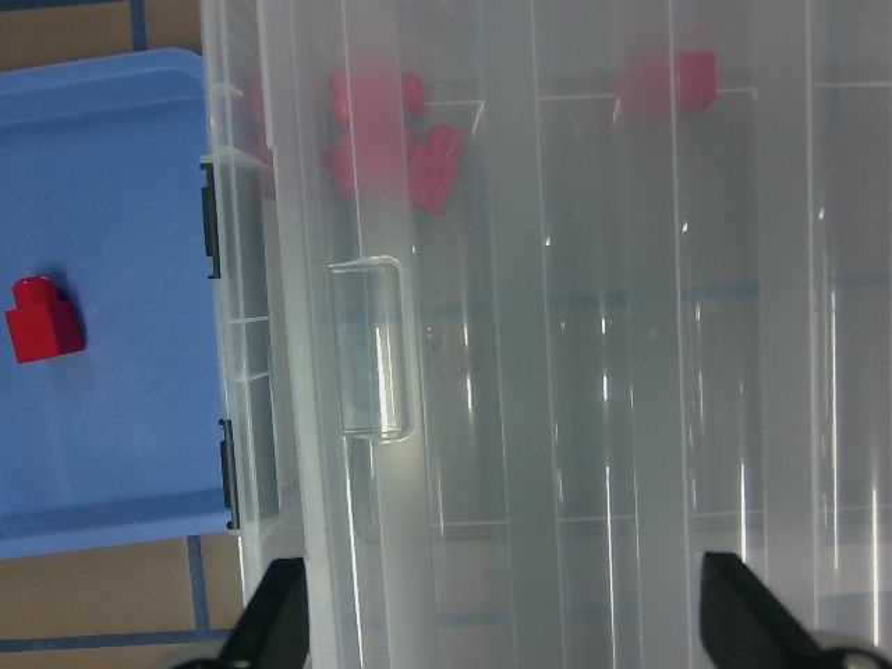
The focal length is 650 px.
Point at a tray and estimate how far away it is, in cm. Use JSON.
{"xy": [113, 434], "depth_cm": 47.8}
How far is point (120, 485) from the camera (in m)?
0.48
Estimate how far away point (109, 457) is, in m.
0.48
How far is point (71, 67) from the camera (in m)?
0.43
